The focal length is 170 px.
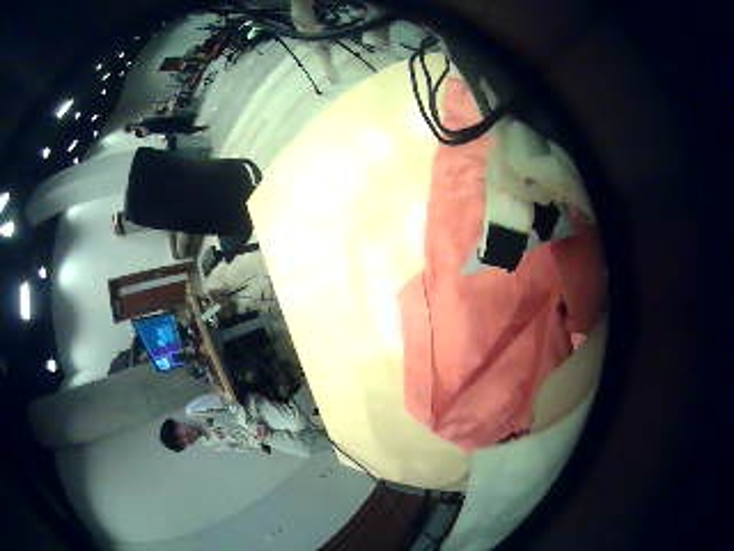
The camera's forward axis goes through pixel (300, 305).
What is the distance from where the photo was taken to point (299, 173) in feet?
0.816

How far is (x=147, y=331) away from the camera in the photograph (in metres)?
1.141

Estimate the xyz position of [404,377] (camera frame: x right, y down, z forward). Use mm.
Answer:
(125, 87, 176)

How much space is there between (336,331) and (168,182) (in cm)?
76.2

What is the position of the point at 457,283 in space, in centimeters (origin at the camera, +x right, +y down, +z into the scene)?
(16.3, -2.3, 13.7)

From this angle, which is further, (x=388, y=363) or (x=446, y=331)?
(x=388, y=363)

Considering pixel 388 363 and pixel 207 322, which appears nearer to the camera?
pixel 388 363

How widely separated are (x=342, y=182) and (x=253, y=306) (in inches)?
80.20

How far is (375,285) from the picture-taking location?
21.8 centimetres

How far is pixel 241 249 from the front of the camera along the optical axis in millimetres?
832

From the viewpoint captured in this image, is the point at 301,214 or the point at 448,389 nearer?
the point at 448,389

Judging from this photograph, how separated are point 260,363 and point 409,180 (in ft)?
7.283

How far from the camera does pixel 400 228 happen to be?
0.174 m

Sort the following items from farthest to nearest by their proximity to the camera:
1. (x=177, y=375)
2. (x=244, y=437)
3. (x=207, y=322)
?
1. (x=177, y=375)
2. (x=244, y=437)
3. (x=207, y=322)

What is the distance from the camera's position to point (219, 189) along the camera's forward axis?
23.46 inches

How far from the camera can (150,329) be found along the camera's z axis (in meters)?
1.148

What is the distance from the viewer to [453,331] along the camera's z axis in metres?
0.149

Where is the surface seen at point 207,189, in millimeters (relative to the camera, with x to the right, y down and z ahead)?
(-377, -474, 561)

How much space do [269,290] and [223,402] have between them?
114.4 cm

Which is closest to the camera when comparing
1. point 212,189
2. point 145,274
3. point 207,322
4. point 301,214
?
point 301,214

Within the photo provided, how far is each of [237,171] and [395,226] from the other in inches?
33.18

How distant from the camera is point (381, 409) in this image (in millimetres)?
255

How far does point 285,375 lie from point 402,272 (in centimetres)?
200.6
